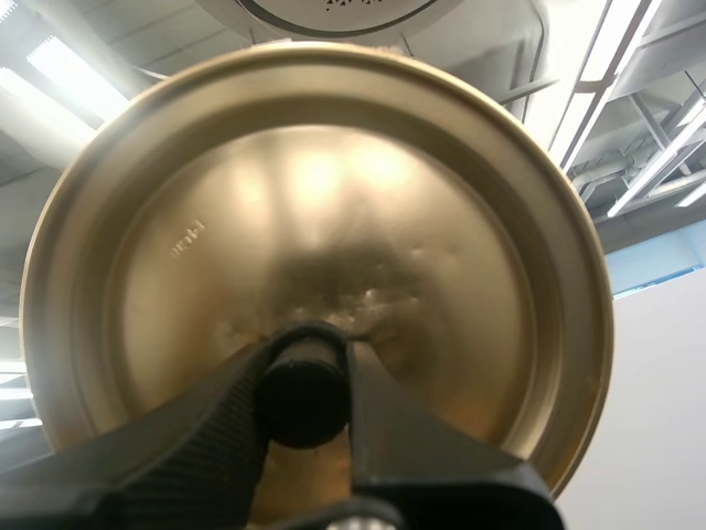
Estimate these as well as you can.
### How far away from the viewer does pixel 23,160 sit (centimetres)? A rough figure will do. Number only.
213

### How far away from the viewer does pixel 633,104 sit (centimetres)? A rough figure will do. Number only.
341

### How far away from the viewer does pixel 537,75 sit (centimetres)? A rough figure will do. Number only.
235

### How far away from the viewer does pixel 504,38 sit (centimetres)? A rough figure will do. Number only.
213

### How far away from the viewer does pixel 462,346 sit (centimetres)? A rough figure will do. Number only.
14

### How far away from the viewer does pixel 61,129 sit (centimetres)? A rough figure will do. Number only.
158

